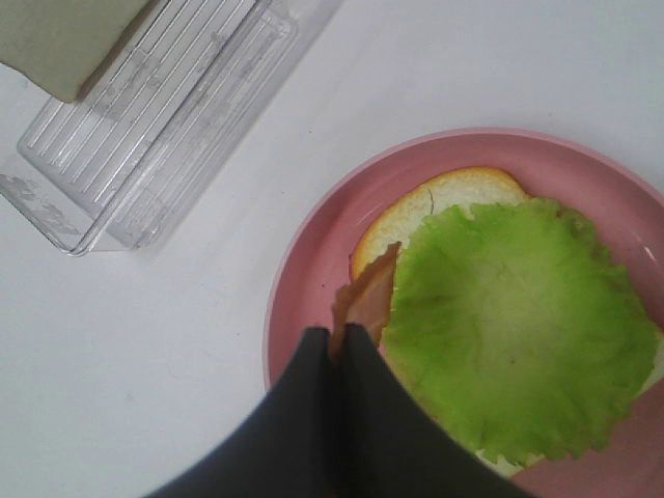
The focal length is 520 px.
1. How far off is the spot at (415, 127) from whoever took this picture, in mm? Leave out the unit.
286
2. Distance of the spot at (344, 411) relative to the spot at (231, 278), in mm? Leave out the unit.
209
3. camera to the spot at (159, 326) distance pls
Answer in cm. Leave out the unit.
30.4
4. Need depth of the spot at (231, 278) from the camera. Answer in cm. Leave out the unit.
29.8
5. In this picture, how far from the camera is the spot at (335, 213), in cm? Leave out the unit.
26.8
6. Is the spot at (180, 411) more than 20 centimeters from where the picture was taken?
yep
